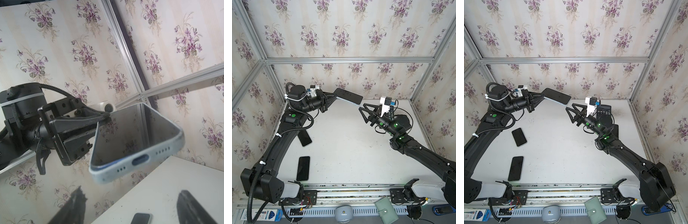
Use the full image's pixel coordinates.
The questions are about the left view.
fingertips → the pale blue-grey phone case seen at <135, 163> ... 0.020 meters
